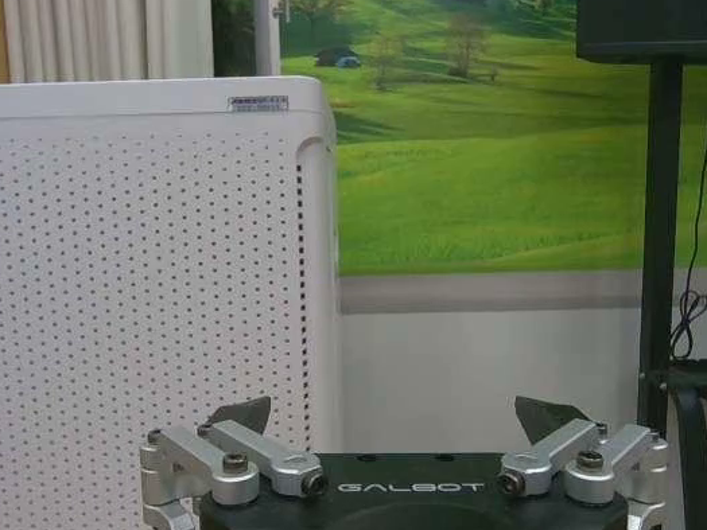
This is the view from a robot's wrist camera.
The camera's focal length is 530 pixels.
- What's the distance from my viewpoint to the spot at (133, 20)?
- about 100.1 centimetres
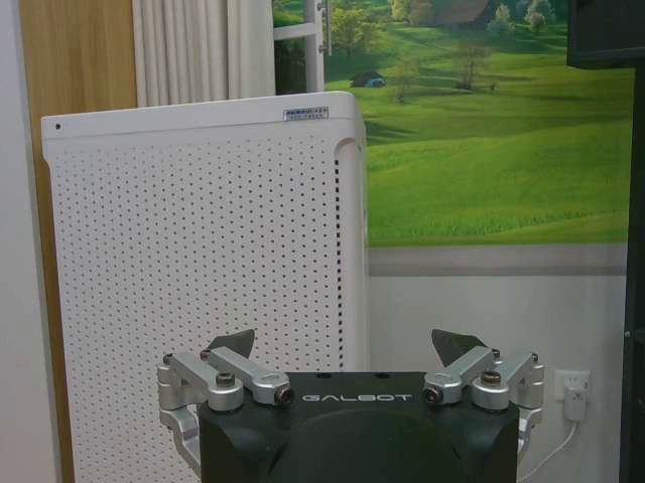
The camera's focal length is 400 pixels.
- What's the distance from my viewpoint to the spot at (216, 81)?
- about 101.1 centimetres
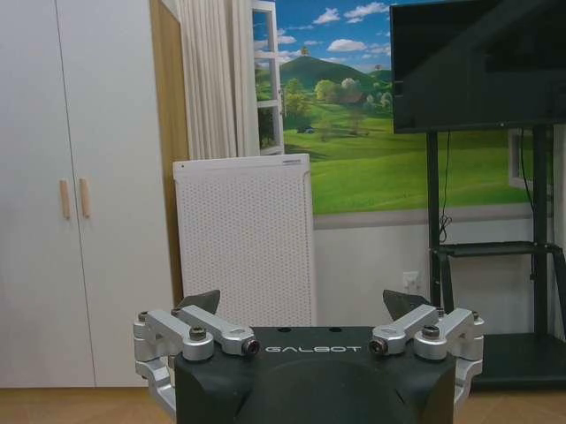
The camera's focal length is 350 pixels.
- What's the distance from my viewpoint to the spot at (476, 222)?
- about 183.3 centimetres
